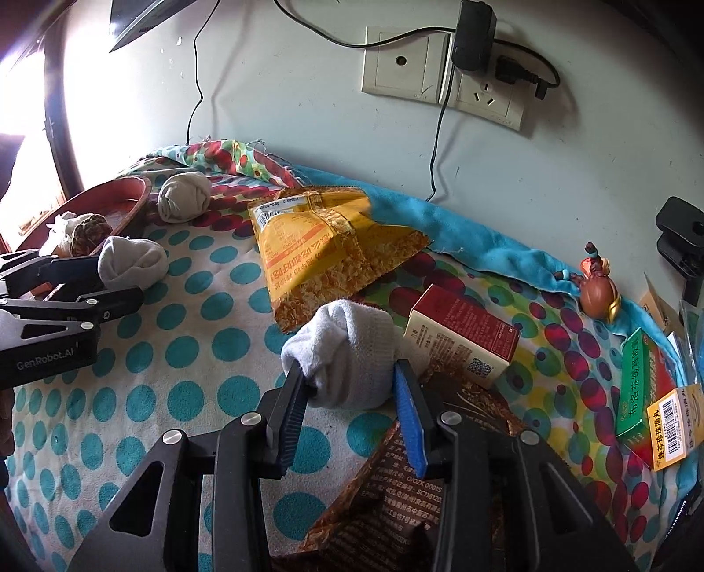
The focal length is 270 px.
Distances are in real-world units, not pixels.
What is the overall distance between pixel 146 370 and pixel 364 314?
5.30 inches

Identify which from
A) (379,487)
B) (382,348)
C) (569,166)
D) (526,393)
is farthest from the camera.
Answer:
(569,166)

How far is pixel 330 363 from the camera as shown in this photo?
10.2cm

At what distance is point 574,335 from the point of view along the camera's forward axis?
0.16 meters

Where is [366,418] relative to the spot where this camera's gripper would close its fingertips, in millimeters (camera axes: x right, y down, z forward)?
(6, 21, -7)

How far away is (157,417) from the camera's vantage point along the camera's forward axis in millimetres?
107

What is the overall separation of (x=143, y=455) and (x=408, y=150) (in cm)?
32.9

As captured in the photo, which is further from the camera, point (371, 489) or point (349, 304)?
point (349, 304)

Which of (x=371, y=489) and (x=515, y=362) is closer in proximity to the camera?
(x=371, y=489)

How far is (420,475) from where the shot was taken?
0.06m

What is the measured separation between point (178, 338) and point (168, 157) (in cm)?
37.7

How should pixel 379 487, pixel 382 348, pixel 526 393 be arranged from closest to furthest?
pixel 379 487 → pixel 382 348 → pixel 526 393

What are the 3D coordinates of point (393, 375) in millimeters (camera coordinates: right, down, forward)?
(17, 32, 110)

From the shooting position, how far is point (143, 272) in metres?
0.14

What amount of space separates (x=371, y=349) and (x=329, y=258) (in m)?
0.07

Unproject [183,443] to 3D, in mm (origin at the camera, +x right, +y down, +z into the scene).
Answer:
(-50, 43, 61)

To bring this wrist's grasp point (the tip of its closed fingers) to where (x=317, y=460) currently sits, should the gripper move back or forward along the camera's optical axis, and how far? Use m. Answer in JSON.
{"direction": "back", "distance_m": 0.023}

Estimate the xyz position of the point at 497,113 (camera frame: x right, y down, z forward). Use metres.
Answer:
(0.131, -0.167, 0.177)

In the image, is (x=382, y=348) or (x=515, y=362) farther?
(x=515, y=362)

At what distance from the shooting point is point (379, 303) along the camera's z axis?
0.17 metres

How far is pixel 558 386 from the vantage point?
13.2 centimetres

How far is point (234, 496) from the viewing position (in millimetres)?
46

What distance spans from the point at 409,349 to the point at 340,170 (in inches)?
10.11

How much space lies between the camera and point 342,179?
27.5 centimetres

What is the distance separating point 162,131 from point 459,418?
0.65 meters

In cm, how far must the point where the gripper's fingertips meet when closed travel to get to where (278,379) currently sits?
4.0

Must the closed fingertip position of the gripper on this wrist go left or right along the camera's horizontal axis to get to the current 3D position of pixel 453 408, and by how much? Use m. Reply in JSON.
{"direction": "right", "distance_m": 0.040}
